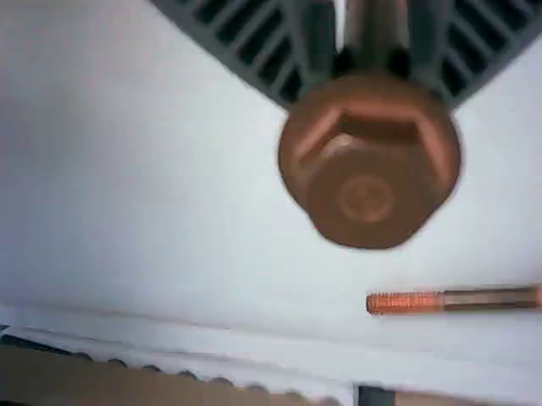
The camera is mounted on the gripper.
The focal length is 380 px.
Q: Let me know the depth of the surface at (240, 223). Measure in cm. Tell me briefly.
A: About 22.4 centimeters.
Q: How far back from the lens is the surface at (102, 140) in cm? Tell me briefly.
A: Estimated at 23.7 centimeters.
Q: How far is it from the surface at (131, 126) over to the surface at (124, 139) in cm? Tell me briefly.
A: roughly 1.0 centimeters
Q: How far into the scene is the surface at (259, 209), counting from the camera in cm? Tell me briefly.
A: Looks like 22.1 centimeters.
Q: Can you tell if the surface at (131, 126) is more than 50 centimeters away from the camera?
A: Nope.
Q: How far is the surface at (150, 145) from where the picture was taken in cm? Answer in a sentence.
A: The camera is 23.2 centimeters from the surface at (150, 145).
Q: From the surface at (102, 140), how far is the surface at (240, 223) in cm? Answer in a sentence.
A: My estimate is 10.0 centimeters.
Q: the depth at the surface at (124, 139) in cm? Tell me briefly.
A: Estimated at 23.5 centimeters.
